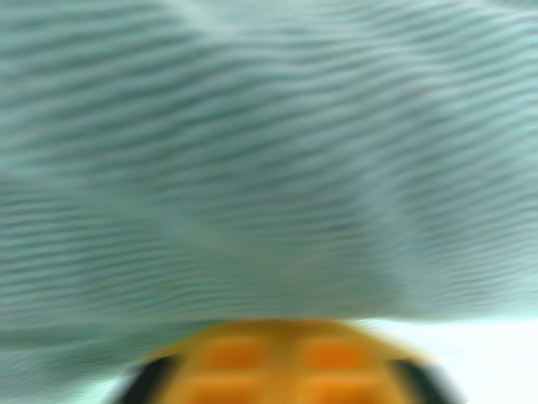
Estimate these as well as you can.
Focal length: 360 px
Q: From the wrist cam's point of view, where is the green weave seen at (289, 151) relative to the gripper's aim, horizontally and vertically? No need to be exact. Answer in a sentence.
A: Move 0 centimetres right and 5 centimetres up to align with the green weave seen at (289, 151).
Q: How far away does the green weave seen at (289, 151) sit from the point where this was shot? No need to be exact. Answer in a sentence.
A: The depth is 5 centimetres.
